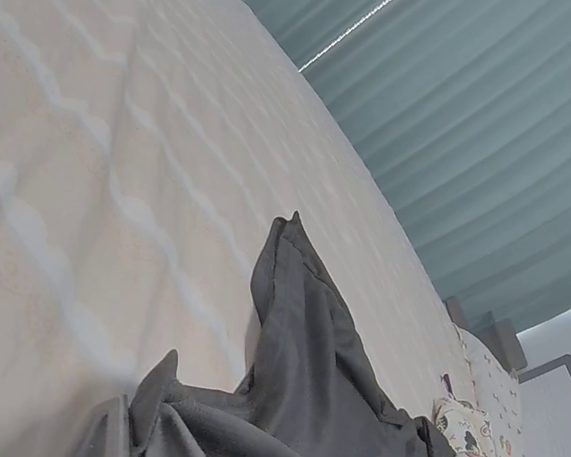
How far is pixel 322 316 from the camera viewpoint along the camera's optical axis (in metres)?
0.336

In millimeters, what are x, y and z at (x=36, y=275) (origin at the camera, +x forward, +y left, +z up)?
(126, 100, -21)

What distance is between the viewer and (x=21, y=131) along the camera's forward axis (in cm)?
14.8

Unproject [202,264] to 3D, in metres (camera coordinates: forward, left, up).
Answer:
(0.237, 0.053, -0.024)

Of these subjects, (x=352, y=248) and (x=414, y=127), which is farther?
(x=414, y=127)

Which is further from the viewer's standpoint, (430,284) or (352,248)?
(430,284)

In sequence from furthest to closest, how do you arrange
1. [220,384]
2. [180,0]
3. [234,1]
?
[234,1] → [180,0] → [220,384]

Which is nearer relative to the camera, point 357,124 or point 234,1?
point 234,1

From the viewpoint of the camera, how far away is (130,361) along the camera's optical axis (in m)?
0.153

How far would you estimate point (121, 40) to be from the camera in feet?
0.934

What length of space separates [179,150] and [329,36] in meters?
1.505

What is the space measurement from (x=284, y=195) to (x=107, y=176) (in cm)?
26.8

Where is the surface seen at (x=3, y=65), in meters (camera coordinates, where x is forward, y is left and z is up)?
(0.155, 0.154, 0.099)

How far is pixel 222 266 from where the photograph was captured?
25.8 centimetres

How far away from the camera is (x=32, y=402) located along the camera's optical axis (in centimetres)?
10.3

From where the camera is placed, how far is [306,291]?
0.346 metres

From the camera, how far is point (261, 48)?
913 millimetres

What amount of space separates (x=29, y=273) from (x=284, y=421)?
181 mm

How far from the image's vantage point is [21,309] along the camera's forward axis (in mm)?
114

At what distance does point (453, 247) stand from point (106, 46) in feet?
6.065

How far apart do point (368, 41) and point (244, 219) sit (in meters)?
1.501

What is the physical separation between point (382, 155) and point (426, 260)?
0.557 m

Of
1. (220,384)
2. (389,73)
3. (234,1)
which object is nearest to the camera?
(220,384)
